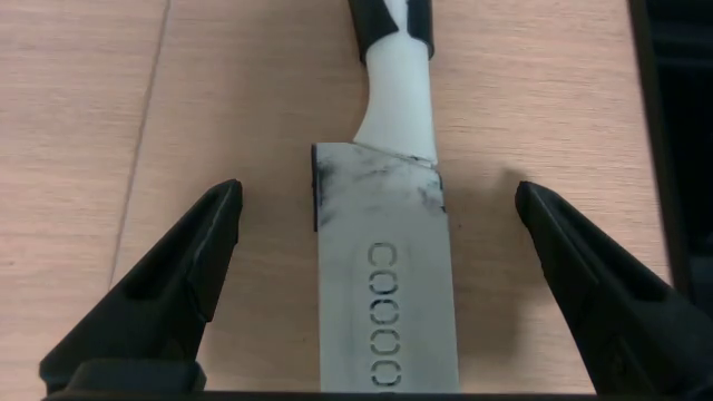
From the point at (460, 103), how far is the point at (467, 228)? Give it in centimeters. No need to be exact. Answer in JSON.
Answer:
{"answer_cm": 5}
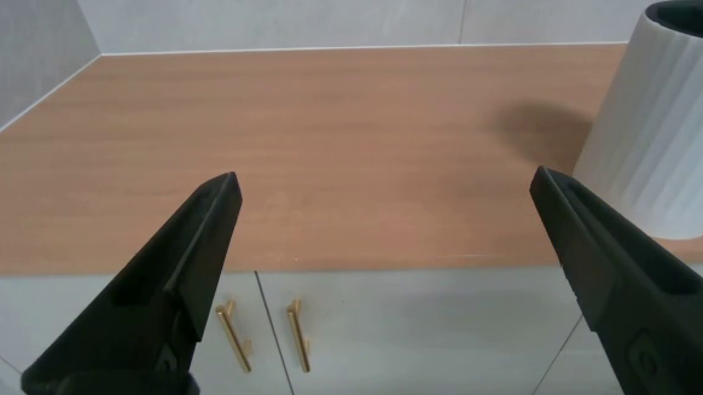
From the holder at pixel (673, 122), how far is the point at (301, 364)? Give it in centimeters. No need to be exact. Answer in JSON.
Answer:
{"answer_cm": 50}
